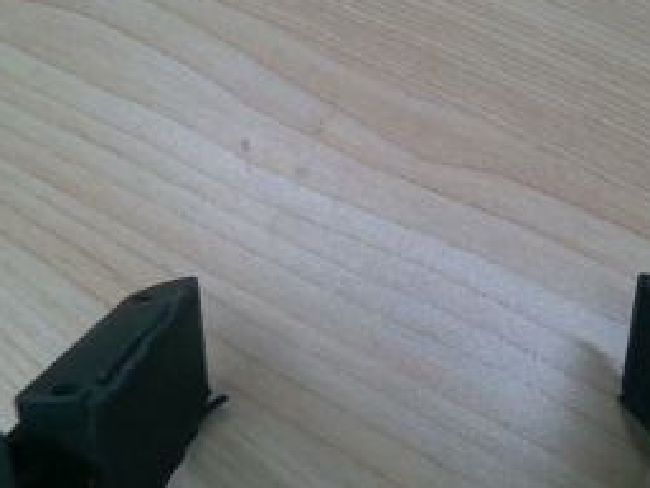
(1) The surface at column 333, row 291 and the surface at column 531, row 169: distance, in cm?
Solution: 5.6 cm
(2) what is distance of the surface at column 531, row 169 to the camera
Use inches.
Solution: Somewhere near 5.0 in.
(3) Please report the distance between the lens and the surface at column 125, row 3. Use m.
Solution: 0.167 m or so.
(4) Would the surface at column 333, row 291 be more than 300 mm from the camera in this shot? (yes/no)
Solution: no
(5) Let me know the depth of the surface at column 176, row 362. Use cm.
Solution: 7.9 cm or so.
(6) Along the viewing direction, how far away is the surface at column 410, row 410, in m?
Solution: Looks like 0.103 m.
